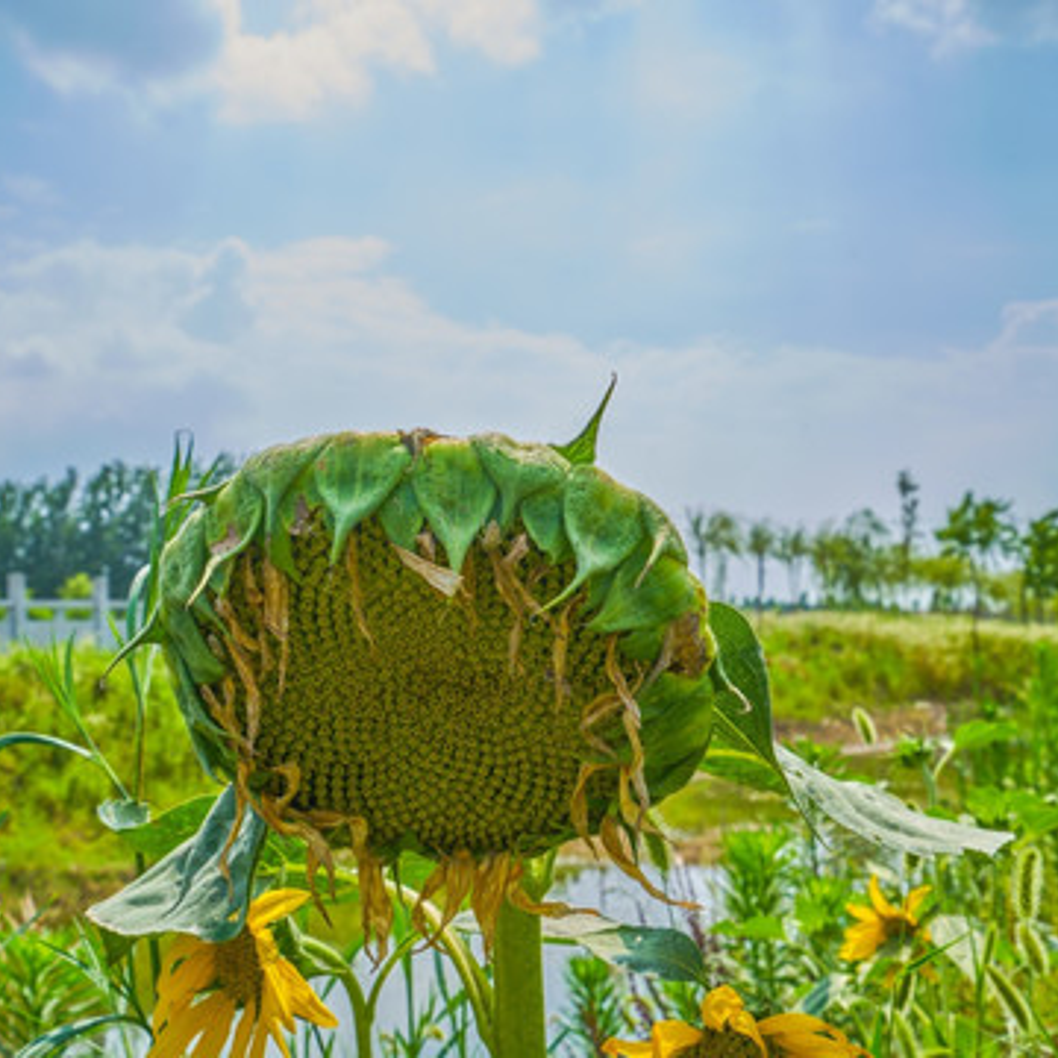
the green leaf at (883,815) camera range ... 589 mm
